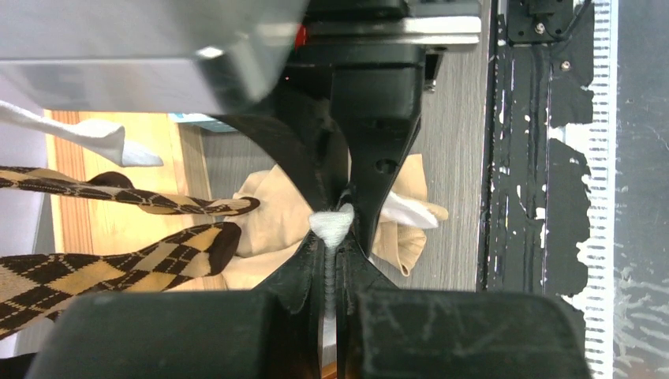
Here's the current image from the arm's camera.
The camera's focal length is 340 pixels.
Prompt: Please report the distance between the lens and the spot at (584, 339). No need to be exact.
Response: 36 cm

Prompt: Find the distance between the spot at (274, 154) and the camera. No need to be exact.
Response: 13 cm

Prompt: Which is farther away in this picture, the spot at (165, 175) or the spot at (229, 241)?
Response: The spot at (165, 175)

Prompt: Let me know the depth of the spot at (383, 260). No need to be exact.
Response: 42 cm

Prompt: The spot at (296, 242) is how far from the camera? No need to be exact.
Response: 39 cm

